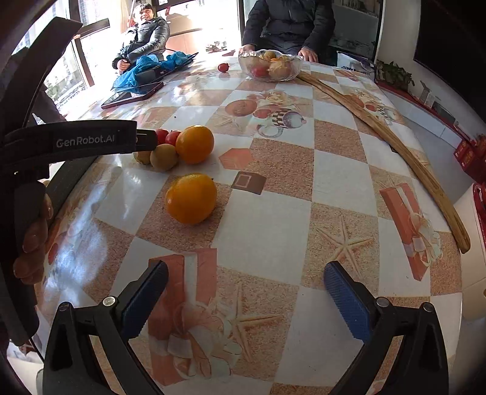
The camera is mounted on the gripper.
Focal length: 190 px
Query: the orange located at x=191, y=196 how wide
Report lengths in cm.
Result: 3.3
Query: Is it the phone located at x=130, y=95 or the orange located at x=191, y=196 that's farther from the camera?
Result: phone
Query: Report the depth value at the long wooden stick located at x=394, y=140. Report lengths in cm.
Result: 17.0
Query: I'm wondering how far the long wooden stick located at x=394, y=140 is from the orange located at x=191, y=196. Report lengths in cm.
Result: 24.2
